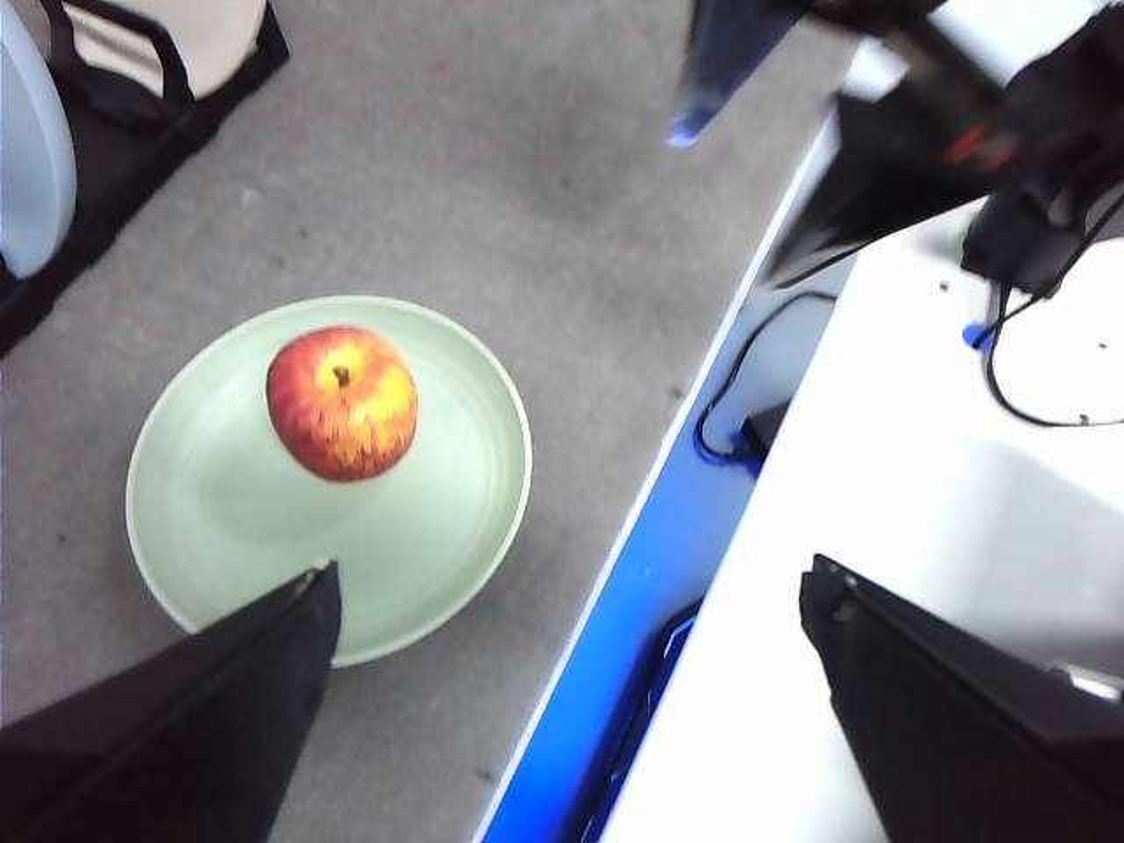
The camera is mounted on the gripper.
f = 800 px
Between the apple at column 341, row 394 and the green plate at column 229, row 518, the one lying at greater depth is the green plate.
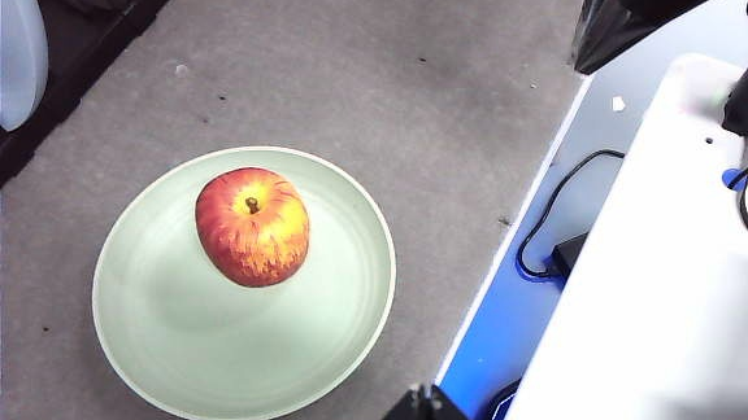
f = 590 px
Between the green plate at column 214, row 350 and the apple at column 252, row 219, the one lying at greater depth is the green plate.
